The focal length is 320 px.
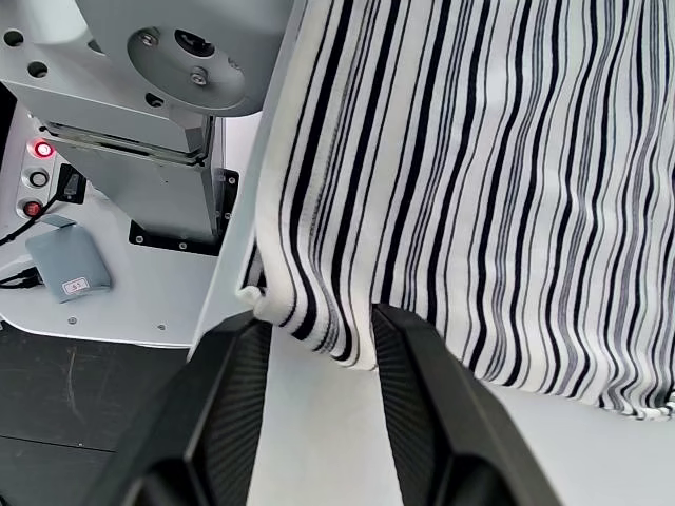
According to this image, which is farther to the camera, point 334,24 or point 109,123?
point 109,123

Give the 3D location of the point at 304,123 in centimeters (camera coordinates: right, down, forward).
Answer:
(-1.0, -5.1, 10.8)

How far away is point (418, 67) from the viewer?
0.122m

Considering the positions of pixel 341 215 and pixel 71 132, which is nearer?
pixel 341 215

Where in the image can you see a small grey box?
(68, 263)

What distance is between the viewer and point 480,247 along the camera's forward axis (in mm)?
127

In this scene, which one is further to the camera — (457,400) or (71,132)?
(71,132)

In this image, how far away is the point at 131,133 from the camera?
0.649 feet

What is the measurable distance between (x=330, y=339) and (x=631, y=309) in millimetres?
142

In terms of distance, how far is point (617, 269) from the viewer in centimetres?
14.2

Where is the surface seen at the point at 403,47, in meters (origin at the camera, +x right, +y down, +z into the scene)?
(0.025, -0.084, 0.118)

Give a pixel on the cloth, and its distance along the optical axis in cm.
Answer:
[316, 305], 9.1 cm

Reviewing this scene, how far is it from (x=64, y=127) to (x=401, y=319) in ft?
0.830

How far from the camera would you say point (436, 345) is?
0.232 ft

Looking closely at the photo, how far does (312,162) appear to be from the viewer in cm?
11.0

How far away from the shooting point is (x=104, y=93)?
16.7 centimetres

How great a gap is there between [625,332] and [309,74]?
17.1cm

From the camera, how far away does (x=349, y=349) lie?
10.0 cm

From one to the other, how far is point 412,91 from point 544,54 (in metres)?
0.070
